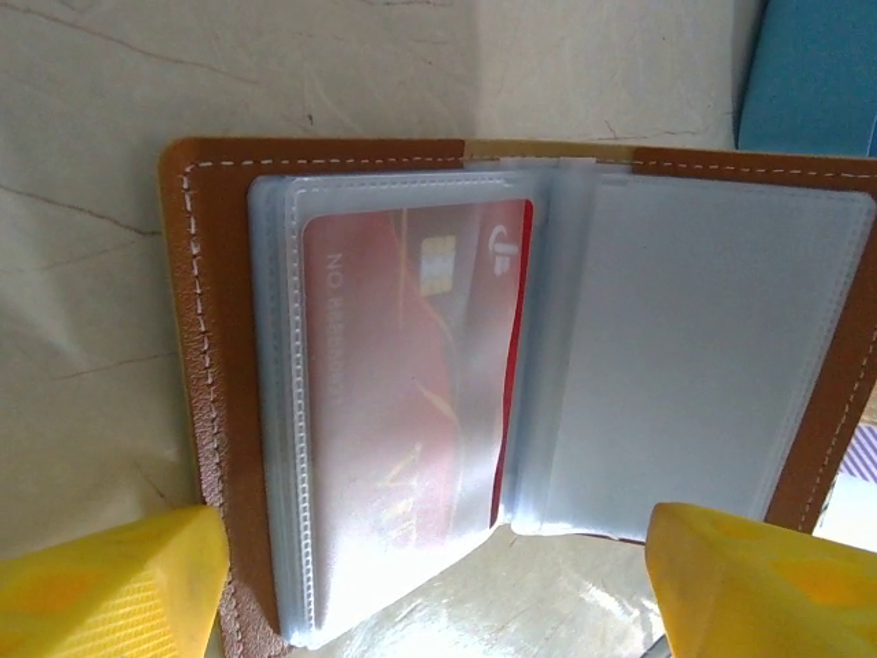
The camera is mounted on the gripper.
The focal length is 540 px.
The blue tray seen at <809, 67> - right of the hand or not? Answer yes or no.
yes

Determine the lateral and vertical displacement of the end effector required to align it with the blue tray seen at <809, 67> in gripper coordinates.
5.0 inches to the right, 2.9 inches up

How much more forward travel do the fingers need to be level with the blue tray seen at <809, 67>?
5.2 inches

